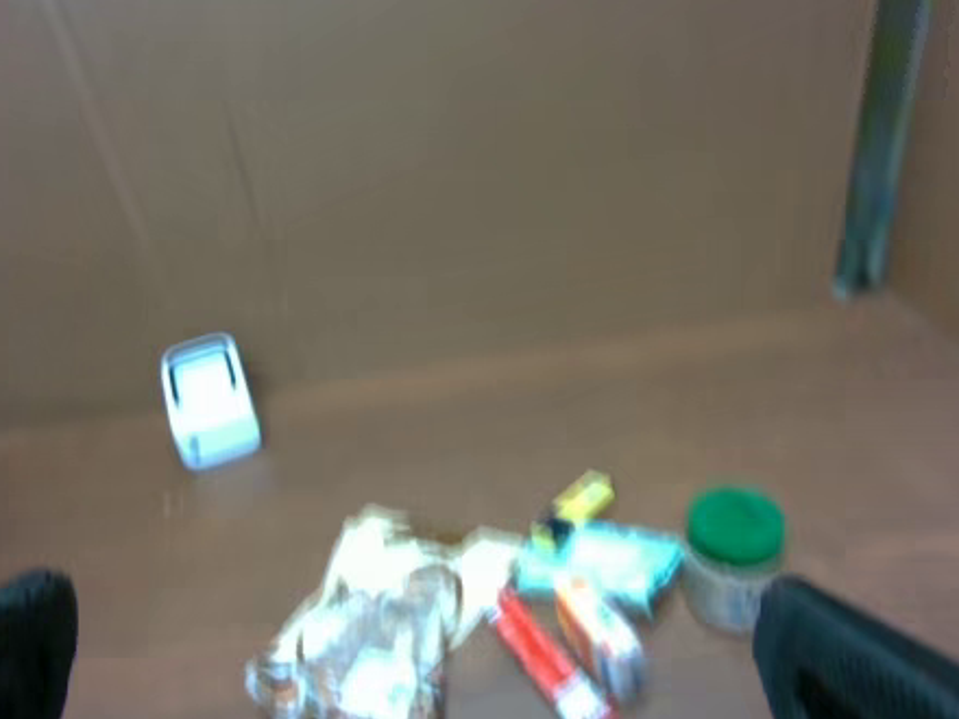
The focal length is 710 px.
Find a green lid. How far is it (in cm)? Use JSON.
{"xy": [735, 515], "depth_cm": 49.8}
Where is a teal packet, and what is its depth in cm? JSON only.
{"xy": [628, 558], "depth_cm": 55.8}
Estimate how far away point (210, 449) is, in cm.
78.9
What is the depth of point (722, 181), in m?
0.77
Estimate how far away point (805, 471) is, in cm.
62.9
